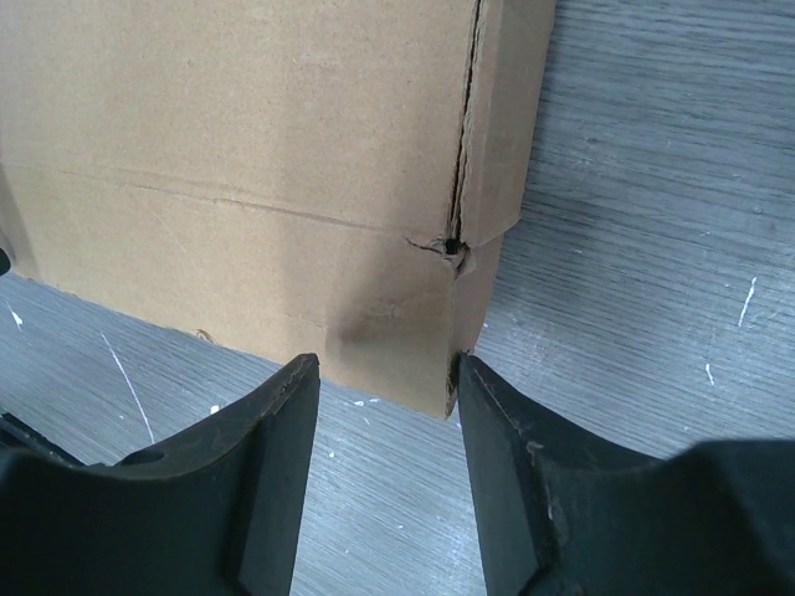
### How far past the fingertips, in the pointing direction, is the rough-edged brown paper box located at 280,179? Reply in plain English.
To be level with the rough-edged brown paper box located at 280,179, the gripper must still advance 3 centimetres.

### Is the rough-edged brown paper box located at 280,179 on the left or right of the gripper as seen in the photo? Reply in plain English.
The side of the gripper that the rough-edged brown paper box located at 280,179 is on is the left.

